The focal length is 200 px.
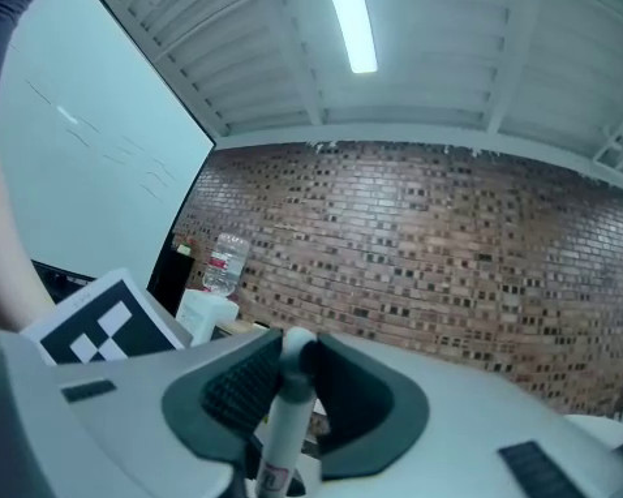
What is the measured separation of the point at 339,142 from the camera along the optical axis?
170.6 cm

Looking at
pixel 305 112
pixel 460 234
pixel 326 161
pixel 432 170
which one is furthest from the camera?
pixel 305 112

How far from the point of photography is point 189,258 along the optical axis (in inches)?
69.85

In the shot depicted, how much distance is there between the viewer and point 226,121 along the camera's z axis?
7.596ft

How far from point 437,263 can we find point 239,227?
1631mm

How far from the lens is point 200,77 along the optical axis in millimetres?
1587

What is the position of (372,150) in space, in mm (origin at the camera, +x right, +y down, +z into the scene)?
(550, -861, 1580)

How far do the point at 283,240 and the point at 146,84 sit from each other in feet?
4.350

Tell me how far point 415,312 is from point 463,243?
57.0cm

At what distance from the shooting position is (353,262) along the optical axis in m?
1.360

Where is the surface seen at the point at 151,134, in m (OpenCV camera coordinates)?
(-0.692, -0.480, 0.609)

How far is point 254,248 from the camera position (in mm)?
1631

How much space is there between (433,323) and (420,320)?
0.282 feet

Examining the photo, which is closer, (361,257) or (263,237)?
(361,257)

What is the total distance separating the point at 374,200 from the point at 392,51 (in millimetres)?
1264

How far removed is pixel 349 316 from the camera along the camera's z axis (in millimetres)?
1266

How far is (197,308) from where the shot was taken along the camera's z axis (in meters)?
1.155

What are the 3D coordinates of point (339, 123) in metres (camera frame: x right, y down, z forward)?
(0.314, -1.319, 1.822)

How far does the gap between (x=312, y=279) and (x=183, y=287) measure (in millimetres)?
1330

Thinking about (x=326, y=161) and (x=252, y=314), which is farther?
(x=326, y=161)

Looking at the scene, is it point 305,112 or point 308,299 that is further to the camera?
point 305,112

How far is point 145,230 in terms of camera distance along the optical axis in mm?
725

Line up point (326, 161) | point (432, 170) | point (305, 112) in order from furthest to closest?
point (305, 112) → point (326, 161) → point (432, 170)
